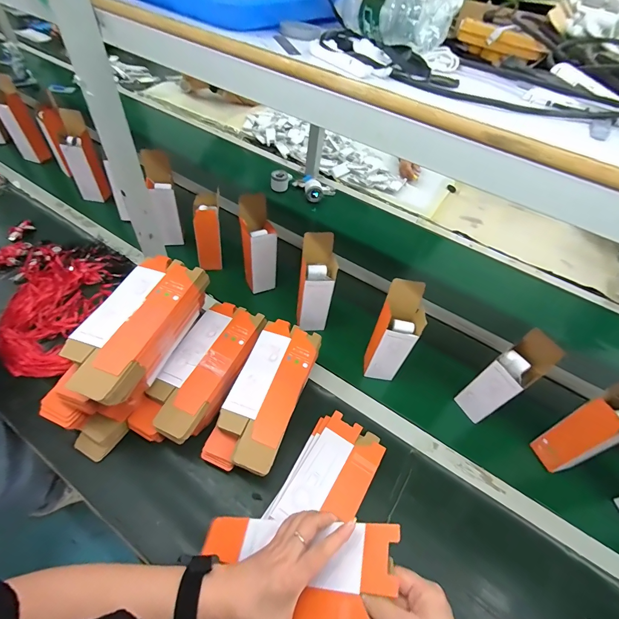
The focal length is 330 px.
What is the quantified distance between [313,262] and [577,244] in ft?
3.40

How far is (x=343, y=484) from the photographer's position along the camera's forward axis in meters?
0.58

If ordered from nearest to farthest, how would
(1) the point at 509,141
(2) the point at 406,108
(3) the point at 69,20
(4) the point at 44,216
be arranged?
(1) the point at 509,141, (2) the point at 406,108, (3) the point at 69,20, (4) the point at 44,216

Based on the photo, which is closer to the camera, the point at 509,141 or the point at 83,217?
the point at 509,141

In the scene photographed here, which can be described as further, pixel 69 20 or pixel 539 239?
pixel 539 239

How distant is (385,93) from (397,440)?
0.59m

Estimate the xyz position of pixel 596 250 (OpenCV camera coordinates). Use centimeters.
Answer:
(98.1, -20.3, 114.5)

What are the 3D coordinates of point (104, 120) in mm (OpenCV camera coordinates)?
(-377, -346, 615)

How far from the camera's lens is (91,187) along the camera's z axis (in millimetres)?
1035

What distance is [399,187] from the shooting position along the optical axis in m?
1.28

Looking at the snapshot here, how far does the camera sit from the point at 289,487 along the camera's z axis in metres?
0.57

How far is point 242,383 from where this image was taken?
60.3 centimetres

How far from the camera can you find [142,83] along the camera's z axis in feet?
5.87

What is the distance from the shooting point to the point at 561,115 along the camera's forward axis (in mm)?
363

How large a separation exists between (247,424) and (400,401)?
1.325 feet

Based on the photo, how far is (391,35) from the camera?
1.439 feet

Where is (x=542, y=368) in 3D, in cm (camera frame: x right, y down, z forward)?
(39.7, 10.1, 57.1)

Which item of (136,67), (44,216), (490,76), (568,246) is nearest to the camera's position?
(490,76)

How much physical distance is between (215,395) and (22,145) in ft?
4.31

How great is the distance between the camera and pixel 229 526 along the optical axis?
466 mm

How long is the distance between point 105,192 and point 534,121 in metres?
1.13

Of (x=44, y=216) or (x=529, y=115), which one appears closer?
(x=529, y=115)

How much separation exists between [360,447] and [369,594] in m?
0.30
